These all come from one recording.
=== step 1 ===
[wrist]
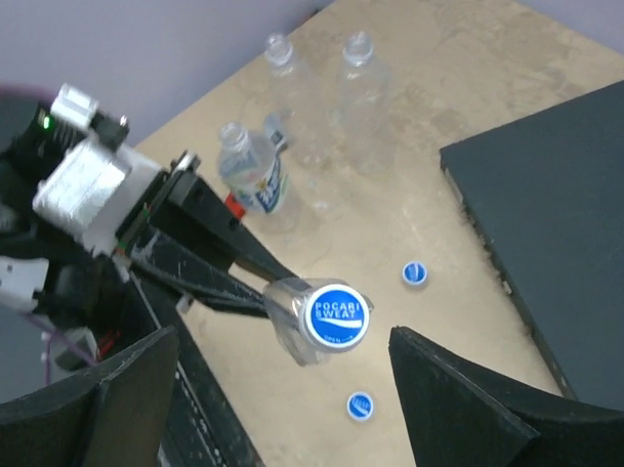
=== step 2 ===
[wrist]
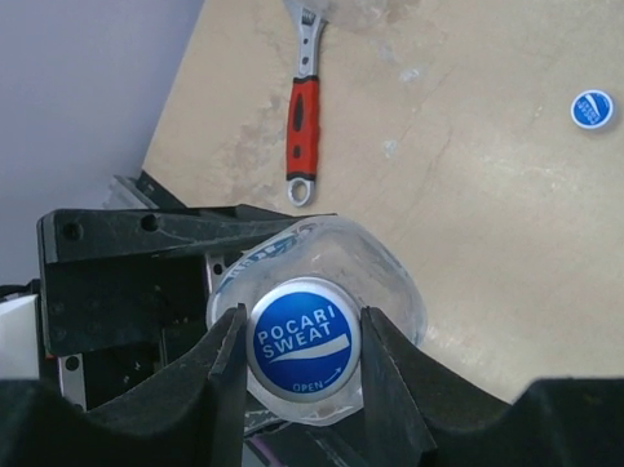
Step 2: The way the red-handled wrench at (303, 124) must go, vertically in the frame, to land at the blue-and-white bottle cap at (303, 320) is down.
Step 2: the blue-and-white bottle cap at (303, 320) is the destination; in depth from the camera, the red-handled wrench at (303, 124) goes closer
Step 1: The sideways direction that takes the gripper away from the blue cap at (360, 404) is left.
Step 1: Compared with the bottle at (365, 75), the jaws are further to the left in the image.
